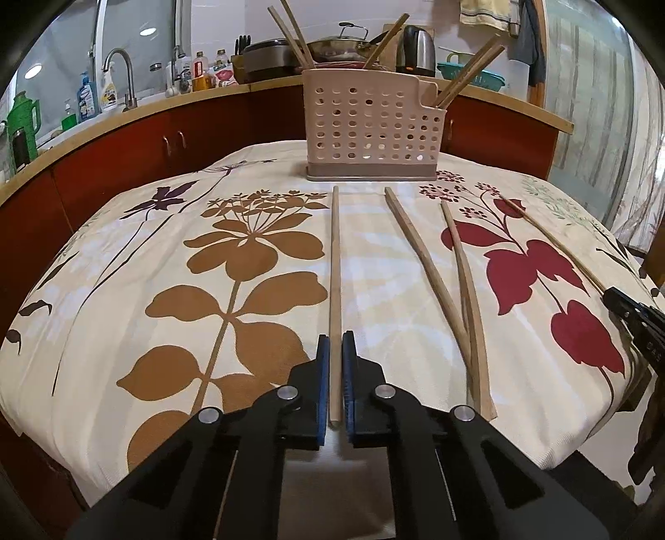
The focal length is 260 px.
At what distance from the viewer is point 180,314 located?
146 mm

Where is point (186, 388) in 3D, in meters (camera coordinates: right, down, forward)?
(-0.078, 0.058, 0.109)

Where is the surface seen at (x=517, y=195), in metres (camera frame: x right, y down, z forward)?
(0.296, -0.135, 0.316)

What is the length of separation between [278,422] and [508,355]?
13.2 cm

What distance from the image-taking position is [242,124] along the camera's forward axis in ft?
2.733

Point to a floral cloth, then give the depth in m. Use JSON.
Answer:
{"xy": [232, 266], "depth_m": 0.181}

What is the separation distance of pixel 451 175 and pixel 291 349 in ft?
1.196

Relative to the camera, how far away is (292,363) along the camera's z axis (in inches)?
4.90

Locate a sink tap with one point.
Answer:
[130,84]

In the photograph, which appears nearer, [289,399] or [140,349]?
[289,399]

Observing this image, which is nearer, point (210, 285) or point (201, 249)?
point (210, 285)

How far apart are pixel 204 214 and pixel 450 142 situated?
0.697 m

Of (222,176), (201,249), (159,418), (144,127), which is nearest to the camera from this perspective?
(159,418)

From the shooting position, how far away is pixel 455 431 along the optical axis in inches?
2.13

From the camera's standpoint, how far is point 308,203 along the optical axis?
0.848 ft

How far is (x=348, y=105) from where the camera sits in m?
0.244

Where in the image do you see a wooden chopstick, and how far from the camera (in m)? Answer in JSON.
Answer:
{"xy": [335, 266], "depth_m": 0.177}

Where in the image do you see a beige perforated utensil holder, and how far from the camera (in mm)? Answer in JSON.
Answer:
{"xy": [370, 129], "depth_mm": 266}

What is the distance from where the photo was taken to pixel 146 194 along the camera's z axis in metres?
0.336

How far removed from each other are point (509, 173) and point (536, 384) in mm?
501

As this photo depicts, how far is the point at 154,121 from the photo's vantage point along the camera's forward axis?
0.499 m
